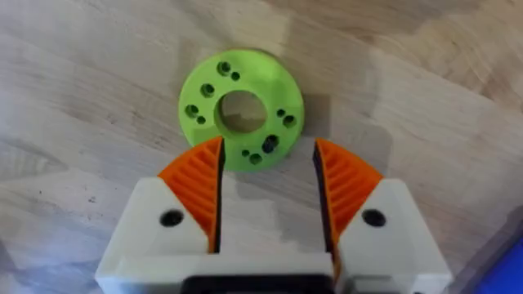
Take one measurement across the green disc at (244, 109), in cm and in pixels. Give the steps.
Real size ~ 8.6 cm
Opposite edges: (191, 73), (294, 143)
Size in pixels = sqrt((294 - 191)**2 + (143 - 73)**2) = 125 px
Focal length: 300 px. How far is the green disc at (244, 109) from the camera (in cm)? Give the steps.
Distance = focal length * real size / size in pixels = 300 * 8.6 / 125 = 20.6 cm
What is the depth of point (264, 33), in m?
0.208
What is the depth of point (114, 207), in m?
0.269
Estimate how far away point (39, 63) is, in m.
0.222
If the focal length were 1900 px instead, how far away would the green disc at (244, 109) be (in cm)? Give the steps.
Distance = focal length * real size / size in pixels = 1900 * 8.6 / 125 = 130.7 cm
